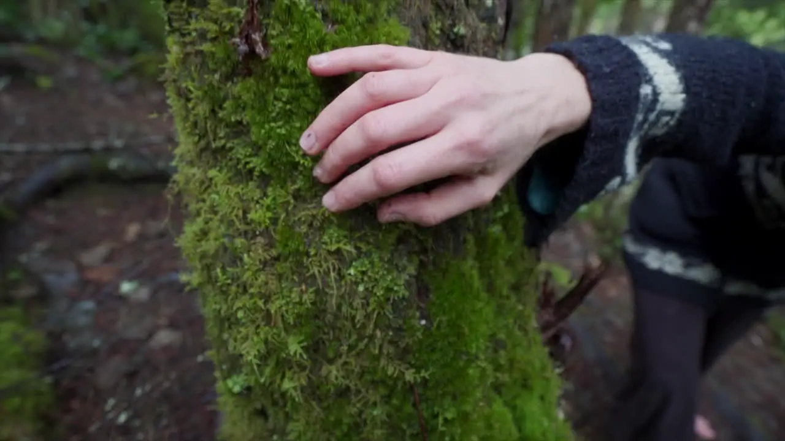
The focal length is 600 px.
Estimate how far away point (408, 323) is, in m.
0.359
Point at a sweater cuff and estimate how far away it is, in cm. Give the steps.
Position in the image: (598, 133)
Endpoints: (543, 241), (620, 41)
Apparent size = √((620 - 543)² + (241 - 41)²) = 214 px
True size ≈ 13.0 cm
Distance from the camera = focal length · true size / apparent size = 600 · 13.0 / 214 = 36.4 cm
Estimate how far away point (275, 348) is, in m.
0.363
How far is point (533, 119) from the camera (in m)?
0.334
